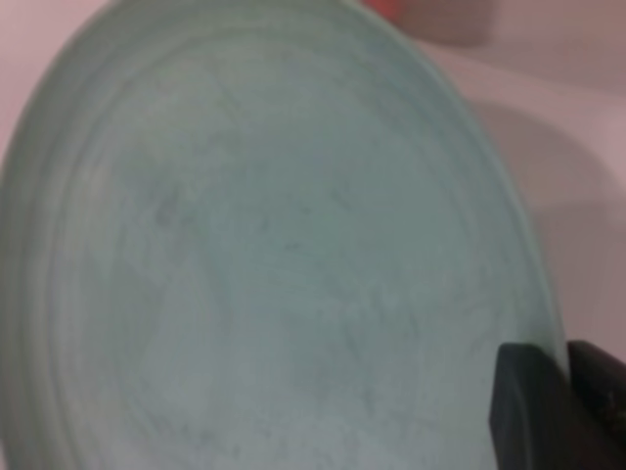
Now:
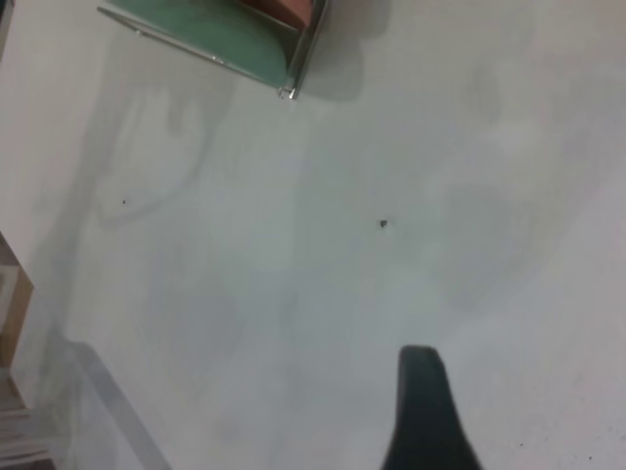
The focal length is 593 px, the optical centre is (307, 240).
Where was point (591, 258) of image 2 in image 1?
out of view
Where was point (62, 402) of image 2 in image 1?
out of view
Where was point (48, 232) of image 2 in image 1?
out of view
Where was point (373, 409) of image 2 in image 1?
out of view
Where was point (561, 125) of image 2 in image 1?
out of view
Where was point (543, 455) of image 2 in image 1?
out of view
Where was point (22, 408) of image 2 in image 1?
out of view
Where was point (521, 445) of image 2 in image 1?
out of view
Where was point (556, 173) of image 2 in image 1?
out of view
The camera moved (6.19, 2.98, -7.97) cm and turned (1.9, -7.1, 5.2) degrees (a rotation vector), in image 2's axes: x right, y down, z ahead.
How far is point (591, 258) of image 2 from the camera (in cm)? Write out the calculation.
In image 1: out of view, so can't triangulate
Depth by eye ~ 24.4 cm
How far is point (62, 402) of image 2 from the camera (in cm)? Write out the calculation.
In image 1: out of view, so can't triangulate
Depth by eye ~ 142.9 cm
